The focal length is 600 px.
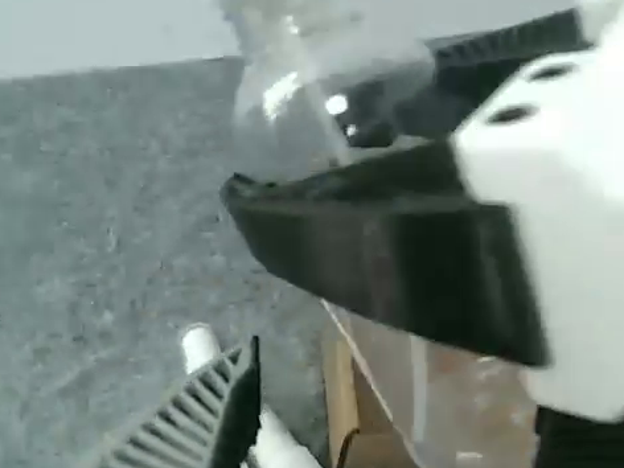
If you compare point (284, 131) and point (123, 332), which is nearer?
point (284, 131)

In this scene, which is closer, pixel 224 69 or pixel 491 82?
pixel 491 82

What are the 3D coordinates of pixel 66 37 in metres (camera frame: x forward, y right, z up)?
(0.511, -0.203, 0.162)

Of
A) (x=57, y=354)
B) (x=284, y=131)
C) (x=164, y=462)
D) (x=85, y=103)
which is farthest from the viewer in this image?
(x=85, y=103)

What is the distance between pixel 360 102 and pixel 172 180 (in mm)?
306

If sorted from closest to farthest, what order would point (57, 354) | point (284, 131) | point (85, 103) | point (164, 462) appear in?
1. point (164, 462)
2. point (284, 131)
3. point (57, 354)
4. point (85, 103)

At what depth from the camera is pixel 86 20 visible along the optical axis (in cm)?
50.6

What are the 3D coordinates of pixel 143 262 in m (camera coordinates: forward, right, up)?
(0.354, -0.099, -0.017)

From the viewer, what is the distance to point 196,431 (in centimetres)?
9.5

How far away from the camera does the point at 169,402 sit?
10.2cm

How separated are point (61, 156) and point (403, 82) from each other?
355mm

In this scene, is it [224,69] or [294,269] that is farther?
[224,69]

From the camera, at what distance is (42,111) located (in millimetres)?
456

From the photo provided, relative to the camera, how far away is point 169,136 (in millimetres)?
437

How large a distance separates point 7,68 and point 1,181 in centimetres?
15.5

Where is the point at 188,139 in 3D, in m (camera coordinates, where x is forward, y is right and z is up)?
(0.436, -0.089, 0.068)

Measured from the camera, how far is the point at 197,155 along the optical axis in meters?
0.42

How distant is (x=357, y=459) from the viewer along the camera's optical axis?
227 mm

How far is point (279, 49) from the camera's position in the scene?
0.12 metres

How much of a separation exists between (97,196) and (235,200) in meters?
0.31

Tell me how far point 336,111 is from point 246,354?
0.05 m

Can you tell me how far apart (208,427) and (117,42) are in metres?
0.49

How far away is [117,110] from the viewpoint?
18.03 inches
